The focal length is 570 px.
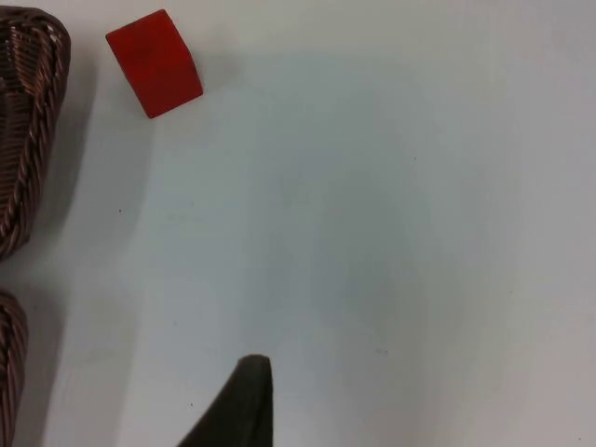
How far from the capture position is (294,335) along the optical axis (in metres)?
0.391

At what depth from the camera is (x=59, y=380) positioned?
0.384 meters

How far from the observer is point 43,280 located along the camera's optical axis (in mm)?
408

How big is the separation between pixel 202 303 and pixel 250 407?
12.39 inches

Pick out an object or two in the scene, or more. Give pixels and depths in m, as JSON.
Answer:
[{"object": "red cube", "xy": [155, 62], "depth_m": 0.412}]

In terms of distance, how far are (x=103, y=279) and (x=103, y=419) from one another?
0.096 meters

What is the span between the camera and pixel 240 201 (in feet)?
1.400

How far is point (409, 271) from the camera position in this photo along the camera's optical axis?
1.330ft

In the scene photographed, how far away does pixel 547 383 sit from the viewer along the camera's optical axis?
0.377m

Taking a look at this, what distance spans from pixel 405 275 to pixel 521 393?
0.107 metres

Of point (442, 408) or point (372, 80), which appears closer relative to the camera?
point (442, 408)

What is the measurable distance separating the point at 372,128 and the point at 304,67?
0.078 metres

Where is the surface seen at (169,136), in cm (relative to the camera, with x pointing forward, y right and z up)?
(44.7, -10.0, 8.1)

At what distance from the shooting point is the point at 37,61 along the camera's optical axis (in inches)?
16.19

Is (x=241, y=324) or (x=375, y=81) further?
(x=375, y=81)

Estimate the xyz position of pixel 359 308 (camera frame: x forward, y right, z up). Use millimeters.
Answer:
(397, 44, -49)

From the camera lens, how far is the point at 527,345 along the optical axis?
386 millimetres

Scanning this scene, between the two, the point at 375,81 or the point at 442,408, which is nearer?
the point at 442,408
